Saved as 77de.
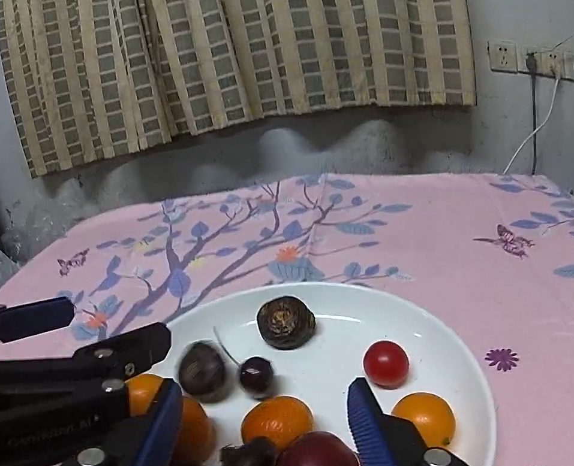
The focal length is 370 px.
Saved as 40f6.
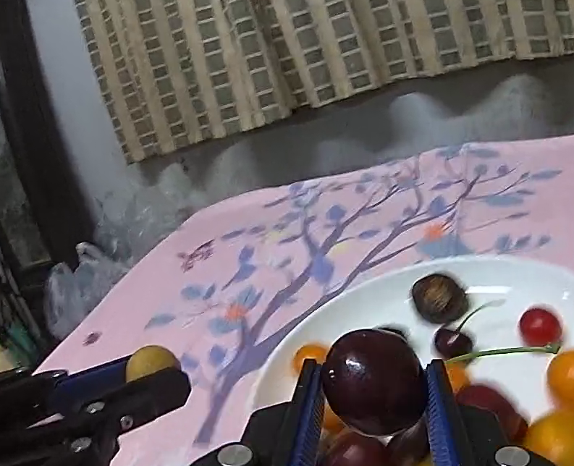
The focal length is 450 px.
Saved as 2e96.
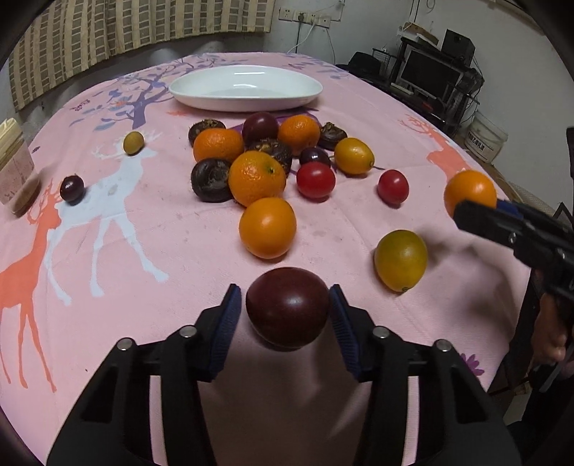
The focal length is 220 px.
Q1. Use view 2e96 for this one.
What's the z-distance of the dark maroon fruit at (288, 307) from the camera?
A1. approx. 91mm

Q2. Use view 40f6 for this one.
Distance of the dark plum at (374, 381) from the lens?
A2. approx. 110mm

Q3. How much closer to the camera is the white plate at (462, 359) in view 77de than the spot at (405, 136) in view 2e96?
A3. 89mm

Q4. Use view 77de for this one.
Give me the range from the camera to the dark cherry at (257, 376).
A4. approx. 229mm

